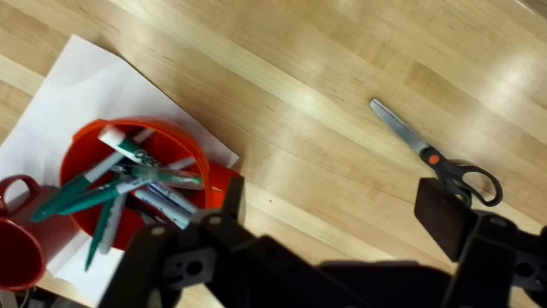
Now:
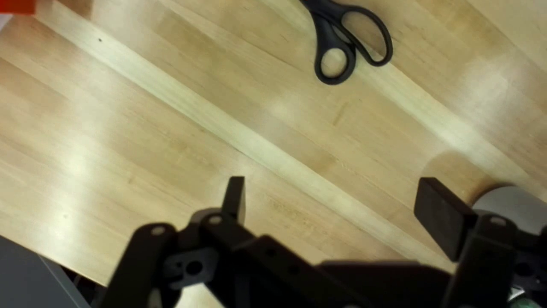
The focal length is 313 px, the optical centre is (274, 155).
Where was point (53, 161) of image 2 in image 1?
hidden
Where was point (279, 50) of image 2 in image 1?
[409, 196]
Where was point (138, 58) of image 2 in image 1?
[298, 210]
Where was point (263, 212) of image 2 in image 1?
out of view
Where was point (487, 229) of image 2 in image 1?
on the gripper
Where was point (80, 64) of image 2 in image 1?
[252, 218]
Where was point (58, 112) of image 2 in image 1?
hidden
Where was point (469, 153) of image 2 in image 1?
out of view
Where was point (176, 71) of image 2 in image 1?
[327, 217]
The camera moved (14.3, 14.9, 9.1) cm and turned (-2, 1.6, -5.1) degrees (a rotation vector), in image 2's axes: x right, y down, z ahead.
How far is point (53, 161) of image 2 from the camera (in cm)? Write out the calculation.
In image 1: hidden, so can't triangulate
Depth by eye ≈ 34.1 cm
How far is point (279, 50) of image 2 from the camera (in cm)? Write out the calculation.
In image 1: (409, 196)
Lens distortion: small
Without the rotation = (409, 196) rotated by (2, -1.6, 5.1) degrees = (395, 196)
Shift in y = 196 − 50 = 146 px
Pixels from centre = 196 − 155 = 41 px
Depth = (focal length × move down − pixels from centre × move ahead) ÷ shift = (313 × 14.9 − 41 × 9.1) ÷ 146 = (4663.7 − 373.1) ÷ 146 = 4290.6 ÷ 146 = 29.4 cm
